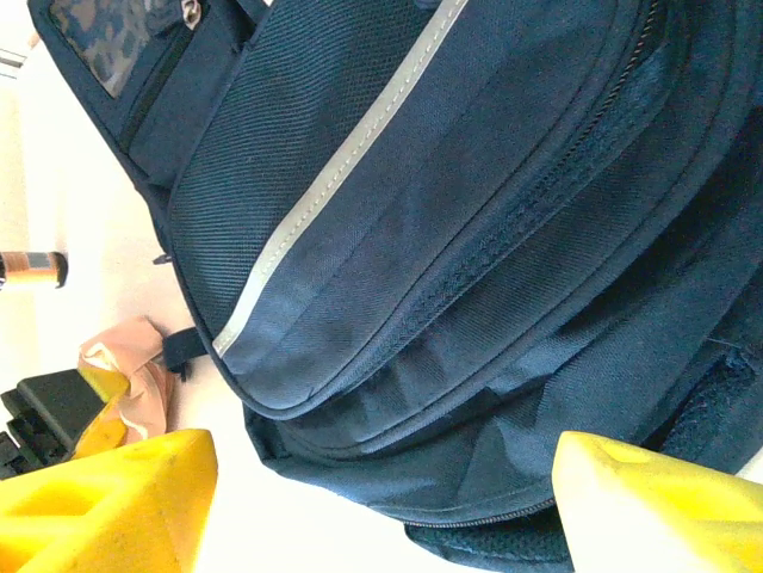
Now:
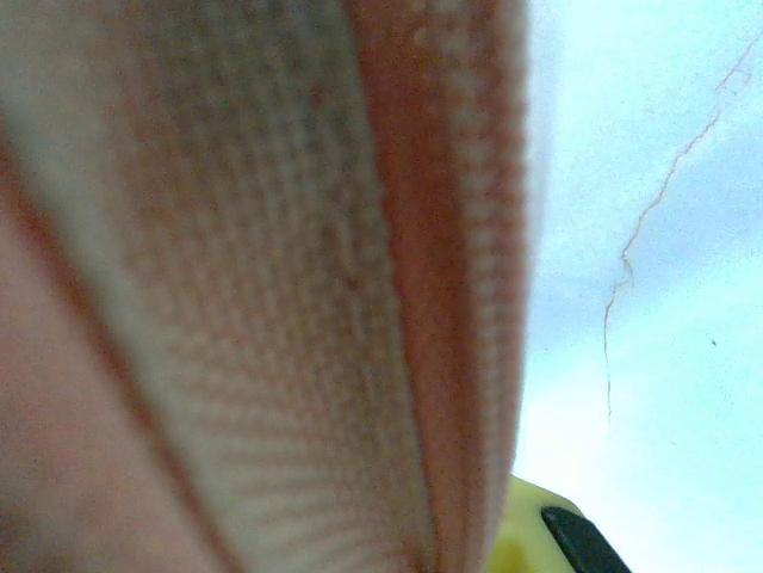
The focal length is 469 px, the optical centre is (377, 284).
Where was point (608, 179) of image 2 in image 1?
out of view
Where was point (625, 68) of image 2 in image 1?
out of view
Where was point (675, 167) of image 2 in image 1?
out of view
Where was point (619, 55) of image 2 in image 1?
out of view
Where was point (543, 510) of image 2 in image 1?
on the gripper
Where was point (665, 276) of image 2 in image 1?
out of view
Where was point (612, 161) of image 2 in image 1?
out of view
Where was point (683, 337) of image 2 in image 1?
out of view
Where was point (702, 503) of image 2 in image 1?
out of view
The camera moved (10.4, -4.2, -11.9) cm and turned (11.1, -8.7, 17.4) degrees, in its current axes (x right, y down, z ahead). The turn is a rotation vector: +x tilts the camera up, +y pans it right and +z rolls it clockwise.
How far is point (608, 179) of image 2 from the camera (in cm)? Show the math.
Same point in image 1: out of view, so can't triangulate
Depth by eye ≈ 20.8 cm
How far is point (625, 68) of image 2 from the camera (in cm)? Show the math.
Same point in image 1: out of view, so can't triangulate
Depth by eye ≈ 20.0 cm
